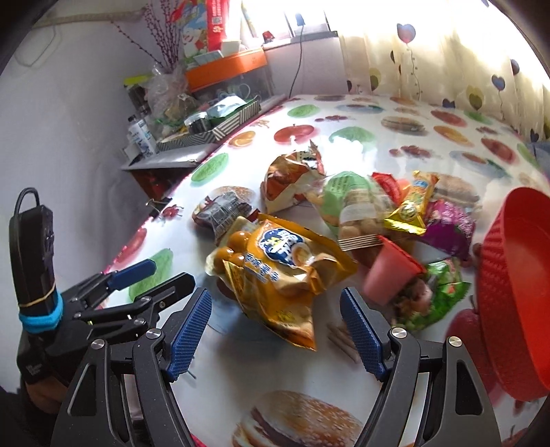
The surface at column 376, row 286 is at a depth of 13.8 centimetres.
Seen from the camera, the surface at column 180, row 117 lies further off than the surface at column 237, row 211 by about 40.0 centimetres.
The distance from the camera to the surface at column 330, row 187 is 18.4 centimetres.
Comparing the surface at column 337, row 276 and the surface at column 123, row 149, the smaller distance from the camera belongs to the surface at column 337, row 276.
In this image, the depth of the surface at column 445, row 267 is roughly 11.8 centimetres.
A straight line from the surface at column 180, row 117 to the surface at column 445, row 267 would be 83.7 centimetres long.
